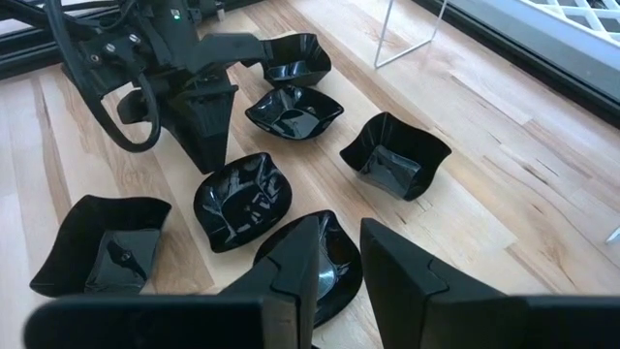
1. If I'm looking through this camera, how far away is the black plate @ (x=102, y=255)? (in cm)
25.2
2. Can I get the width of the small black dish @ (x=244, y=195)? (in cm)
8.7
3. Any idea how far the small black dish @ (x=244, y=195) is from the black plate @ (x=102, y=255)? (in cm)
12.4
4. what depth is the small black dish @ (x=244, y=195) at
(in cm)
29.4
